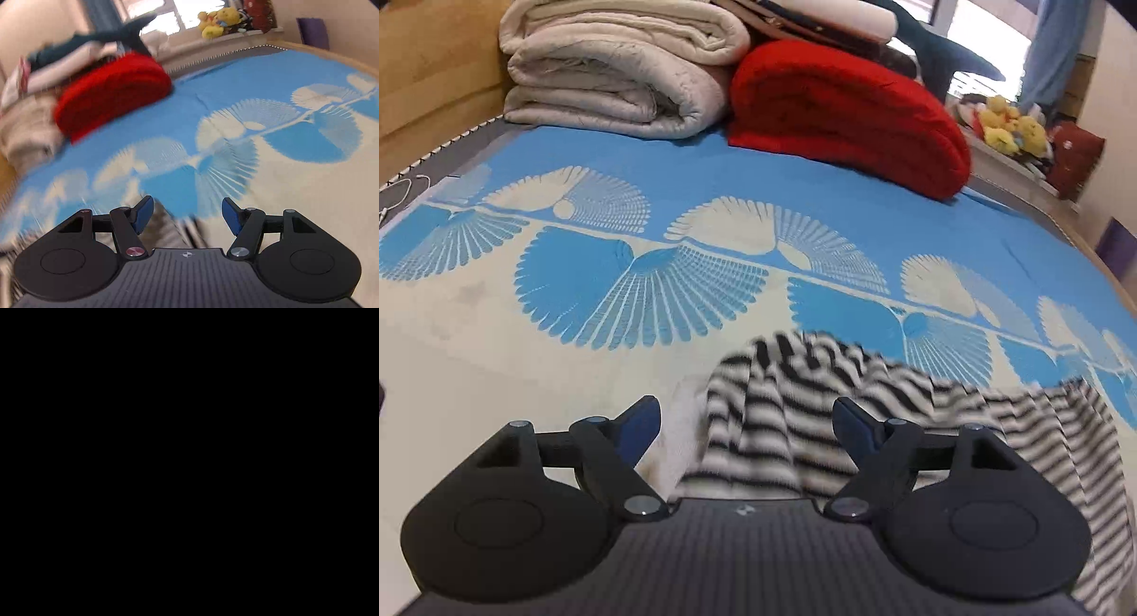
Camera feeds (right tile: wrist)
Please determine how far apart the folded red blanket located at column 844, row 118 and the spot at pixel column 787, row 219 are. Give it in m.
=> 0.343 m
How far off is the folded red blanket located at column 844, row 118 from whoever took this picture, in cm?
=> 63.9 cm
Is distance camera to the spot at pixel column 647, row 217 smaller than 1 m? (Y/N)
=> Y
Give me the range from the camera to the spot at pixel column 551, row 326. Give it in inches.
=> 11.2 in
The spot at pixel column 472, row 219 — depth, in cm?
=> 37.1 cm
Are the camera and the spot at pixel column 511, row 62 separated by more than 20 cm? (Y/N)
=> Y
